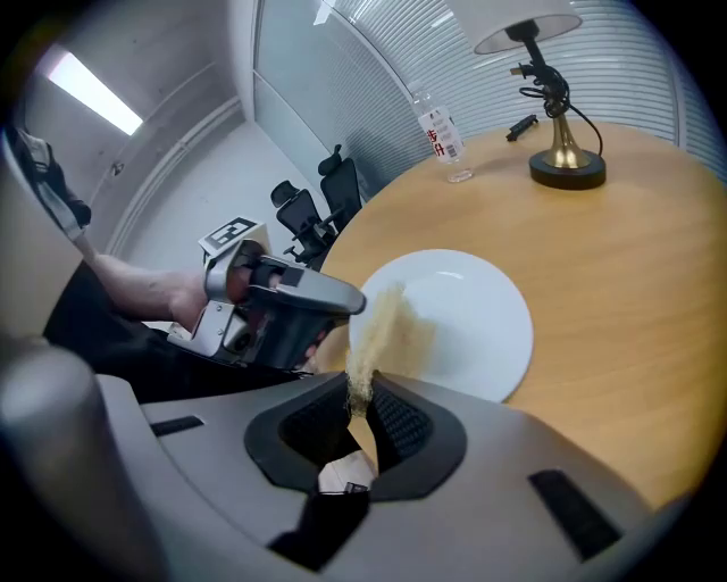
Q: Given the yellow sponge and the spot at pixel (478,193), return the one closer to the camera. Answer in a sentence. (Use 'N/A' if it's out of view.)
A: Of the yellow sponge and the spot at pixel (478,193), the camera is closer to the yellow sponge.
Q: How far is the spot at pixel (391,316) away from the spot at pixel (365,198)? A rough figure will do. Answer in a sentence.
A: The segment joining the spot at pixel (391,316) and the spot at pixel (365,198) has a length of 1892 mm.
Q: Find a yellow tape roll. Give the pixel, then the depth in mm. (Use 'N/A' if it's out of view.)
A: N/A
